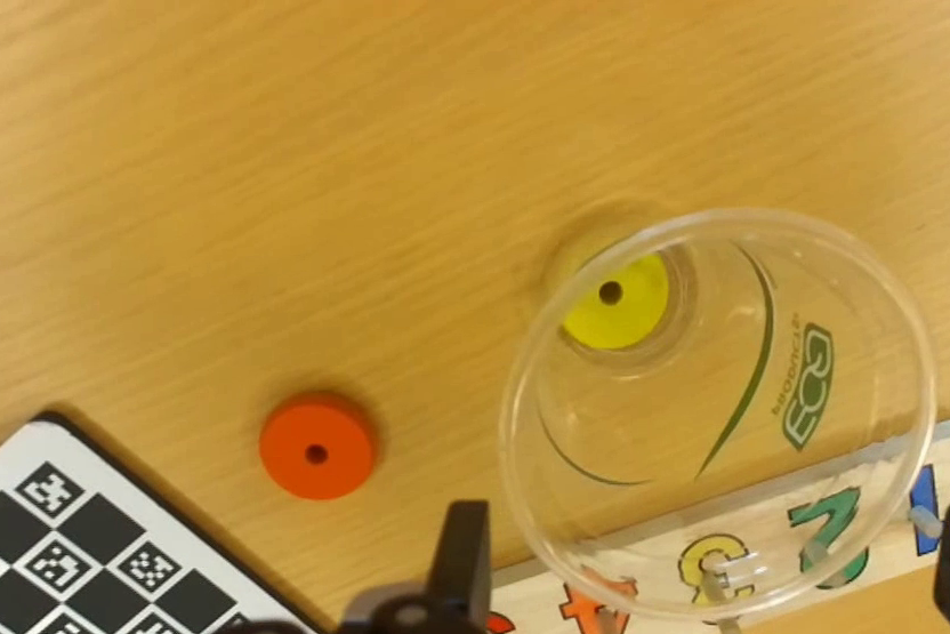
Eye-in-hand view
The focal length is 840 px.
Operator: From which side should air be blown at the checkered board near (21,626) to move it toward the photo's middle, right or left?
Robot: Left.
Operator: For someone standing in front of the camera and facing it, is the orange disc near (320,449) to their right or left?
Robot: Right.
